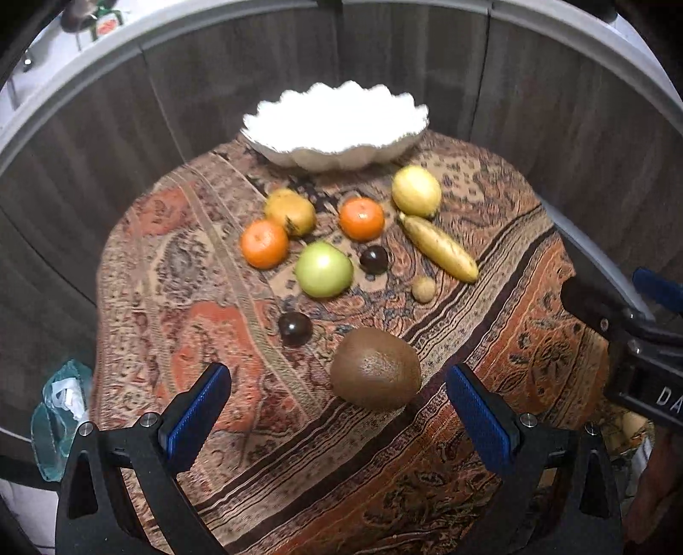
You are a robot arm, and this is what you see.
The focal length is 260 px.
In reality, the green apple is 4.7 cm wide.
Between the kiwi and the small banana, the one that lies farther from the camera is the small banana.
